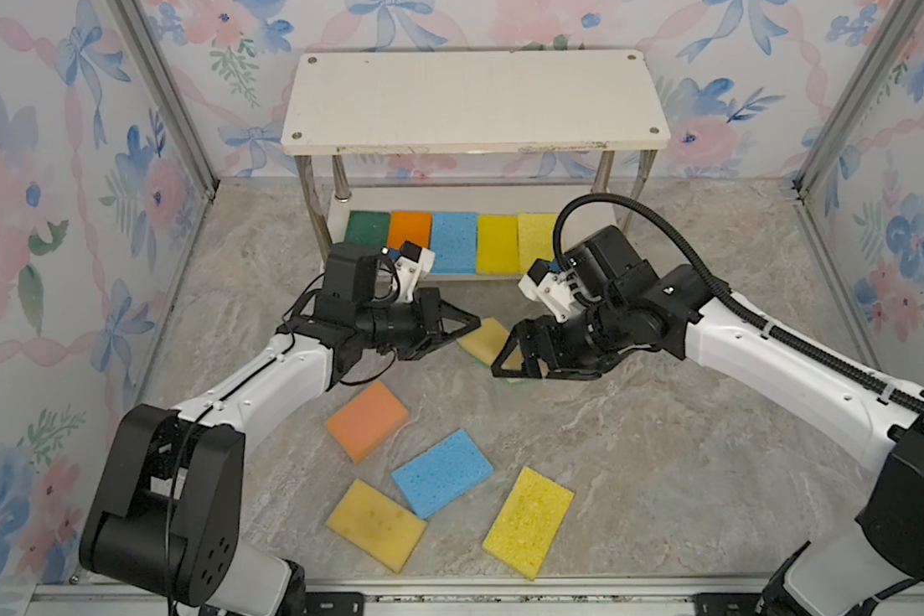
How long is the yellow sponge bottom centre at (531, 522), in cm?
11.4
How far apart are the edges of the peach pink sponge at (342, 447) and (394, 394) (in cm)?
10.3
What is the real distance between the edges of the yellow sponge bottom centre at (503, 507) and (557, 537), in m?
0.079
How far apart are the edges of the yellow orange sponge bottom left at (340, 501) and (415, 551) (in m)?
0.118
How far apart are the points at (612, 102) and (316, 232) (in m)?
0.467
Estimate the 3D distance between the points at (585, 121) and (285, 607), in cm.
66.3
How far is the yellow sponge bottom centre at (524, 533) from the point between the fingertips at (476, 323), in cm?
27.9
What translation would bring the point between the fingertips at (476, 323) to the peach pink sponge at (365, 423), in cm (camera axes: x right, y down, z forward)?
-16.0, 15.4, 6.6
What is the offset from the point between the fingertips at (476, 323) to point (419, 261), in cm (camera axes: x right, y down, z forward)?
-7.5, -8.3, -1.7
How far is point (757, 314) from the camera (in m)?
0.552
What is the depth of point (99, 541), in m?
0.445
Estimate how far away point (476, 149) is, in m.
0.800
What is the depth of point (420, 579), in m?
0.796
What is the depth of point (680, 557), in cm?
81.1
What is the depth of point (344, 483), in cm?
86.8
